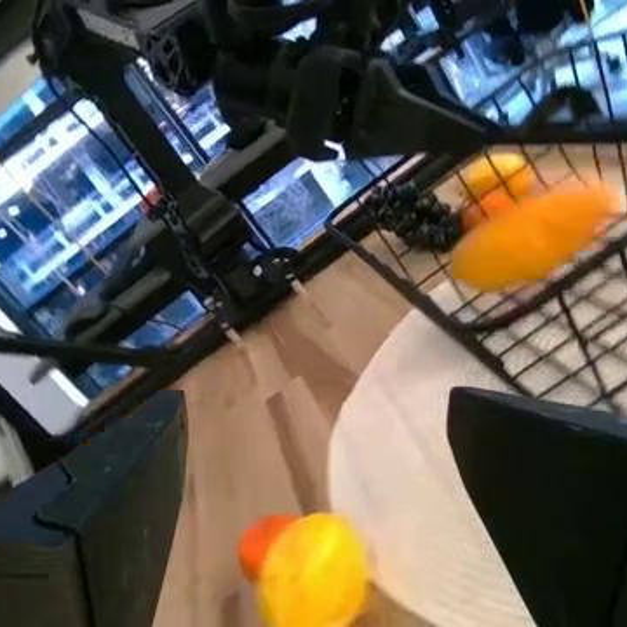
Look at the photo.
left/right shift for the orange fruit = Right 17.2 centimetres.
range to the orange fruit = 38.5 centimetres.
